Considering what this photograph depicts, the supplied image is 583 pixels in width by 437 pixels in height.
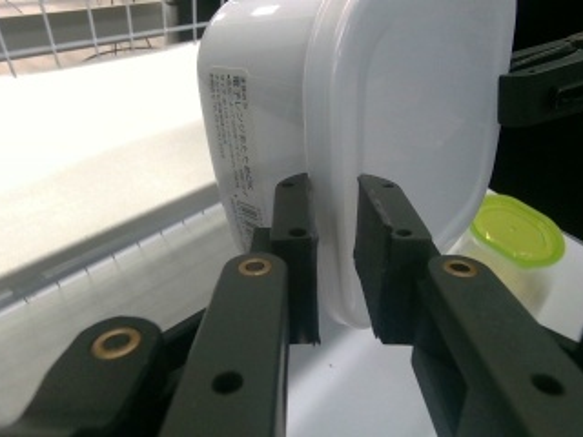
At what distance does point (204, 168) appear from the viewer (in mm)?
199

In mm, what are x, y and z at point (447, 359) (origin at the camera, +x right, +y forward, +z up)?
(28, 69, -25)

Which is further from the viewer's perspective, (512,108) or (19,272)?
(512,108)

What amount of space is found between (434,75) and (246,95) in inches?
3.18

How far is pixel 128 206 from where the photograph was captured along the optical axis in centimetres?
17.2

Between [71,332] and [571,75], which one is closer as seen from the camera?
[571,75]

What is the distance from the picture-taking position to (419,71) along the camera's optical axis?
0.514ft

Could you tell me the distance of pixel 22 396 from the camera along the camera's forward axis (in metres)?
0.28

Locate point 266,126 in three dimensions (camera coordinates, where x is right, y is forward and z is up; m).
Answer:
(-0.008, 0.139, 0.032)

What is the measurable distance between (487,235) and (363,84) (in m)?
0.35

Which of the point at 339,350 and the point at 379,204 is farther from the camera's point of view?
the point at 339,350

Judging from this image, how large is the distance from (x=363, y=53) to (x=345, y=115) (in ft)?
0.06

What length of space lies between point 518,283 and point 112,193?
435mm

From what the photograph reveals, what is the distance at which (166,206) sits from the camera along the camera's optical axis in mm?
179

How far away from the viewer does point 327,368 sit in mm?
339

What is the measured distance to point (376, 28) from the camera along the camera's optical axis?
115 millimetres

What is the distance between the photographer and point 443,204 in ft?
0.66

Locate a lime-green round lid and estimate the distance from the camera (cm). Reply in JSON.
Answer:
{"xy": [512, 233], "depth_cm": 41.6}
